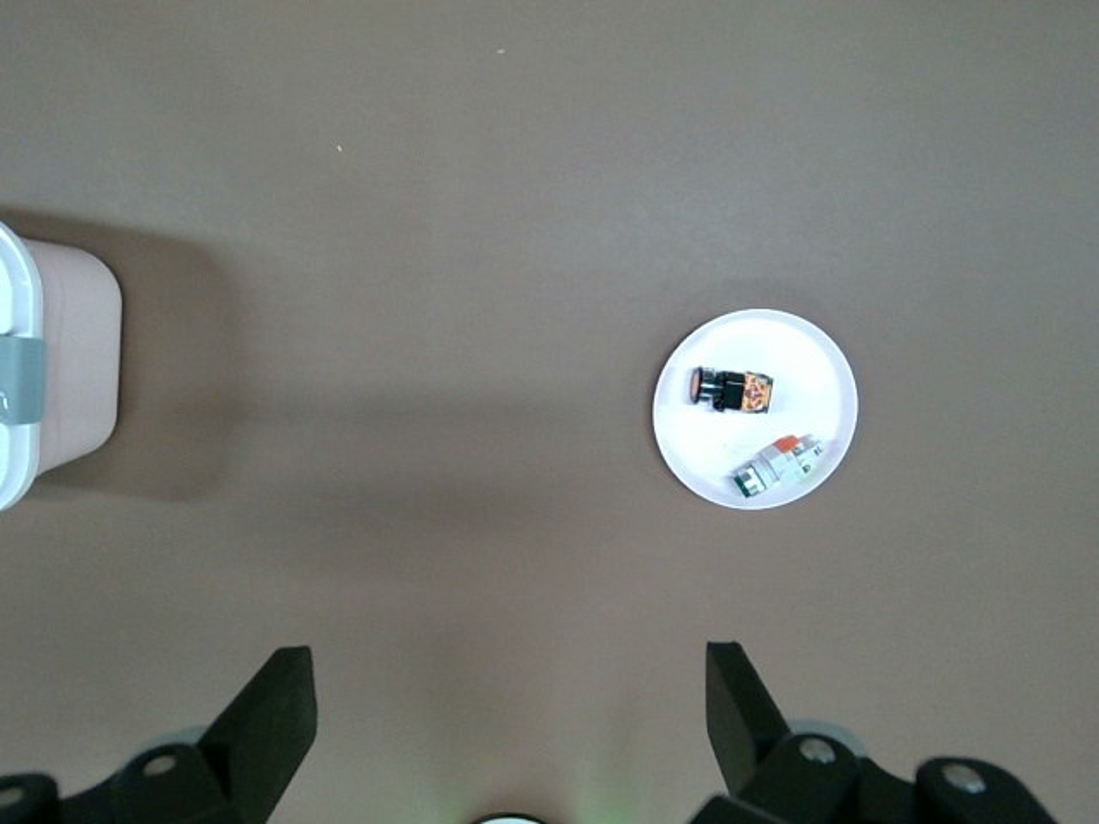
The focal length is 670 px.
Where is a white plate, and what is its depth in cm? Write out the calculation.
Location: (704, 445)
Opposite edges: (683, 481), (827, 337)
Apparent span = sqrt((827 - 683)**2 + (481 - 337)**2) = 204 px
Actual span ~ 18.5 cm
Depth = focal length * actual span / apparent span = 670 * 18.5 / 204 = 60.8 cm
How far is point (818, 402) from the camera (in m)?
0.611
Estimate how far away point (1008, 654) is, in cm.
64.6
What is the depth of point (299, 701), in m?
0.142
